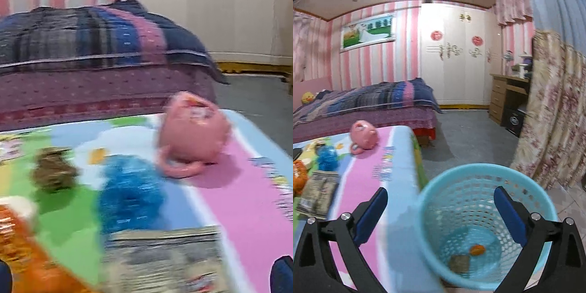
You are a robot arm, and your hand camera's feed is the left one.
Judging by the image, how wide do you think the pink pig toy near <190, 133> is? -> Approximately 8 centimetres
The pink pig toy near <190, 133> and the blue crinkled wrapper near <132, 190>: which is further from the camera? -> The pink pig toy
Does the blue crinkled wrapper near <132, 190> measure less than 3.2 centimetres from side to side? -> No
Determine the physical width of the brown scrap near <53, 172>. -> Approximately 5 centimetres
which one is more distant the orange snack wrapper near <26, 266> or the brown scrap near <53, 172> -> The brown scrap
